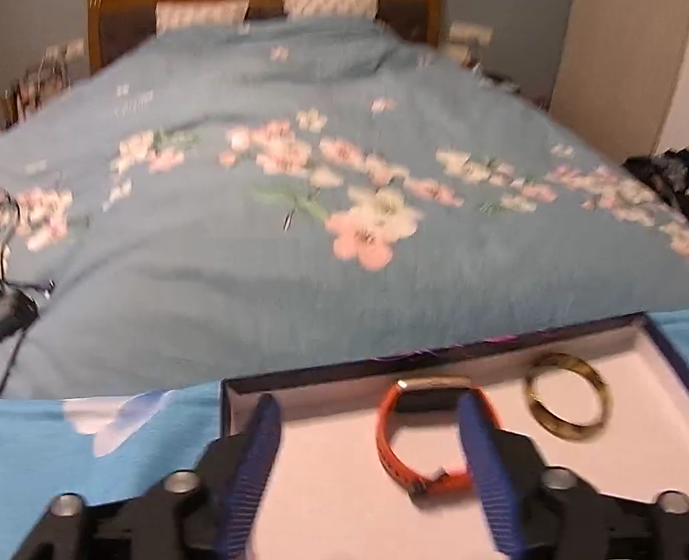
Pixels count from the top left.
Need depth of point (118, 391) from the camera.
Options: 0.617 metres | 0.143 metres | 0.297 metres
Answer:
0.297 metres
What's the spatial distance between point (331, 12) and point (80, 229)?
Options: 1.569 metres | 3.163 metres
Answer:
1.569 metres
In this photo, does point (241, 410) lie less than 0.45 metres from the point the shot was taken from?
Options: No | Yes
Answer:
Yes
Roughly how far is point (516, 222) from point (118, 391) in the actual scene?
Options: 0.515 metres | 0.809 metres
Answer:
0.515 metres
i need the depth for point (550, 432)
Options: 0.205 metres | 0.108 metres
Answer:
0.205 metres
